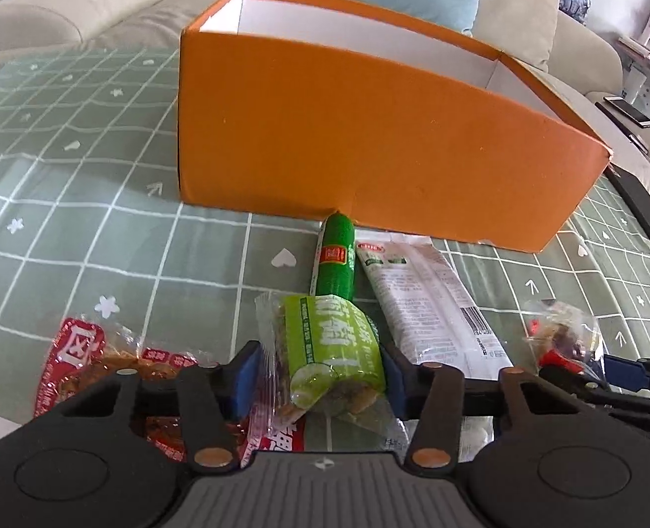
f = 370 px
Give the pixel coordinates of a red packet.
Answer:
(x=74, y=367)
In this picture, how far from the camera is the open orange box @ (x=372, y=139), in centimetres?
Answer:
Its depth is about 19.9 cm.
Along the viewing direction, how far away is the white packet @ (x=427, y=303), in centimetres?
Answer:
The depth is 18.5 cm.
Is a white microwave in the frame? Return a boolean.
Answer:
False
Which is at less depth: the dark green sausage stick or the point at (x=607, y=171)?
Answer:
Pretty sure it's the dark green sausage stick.
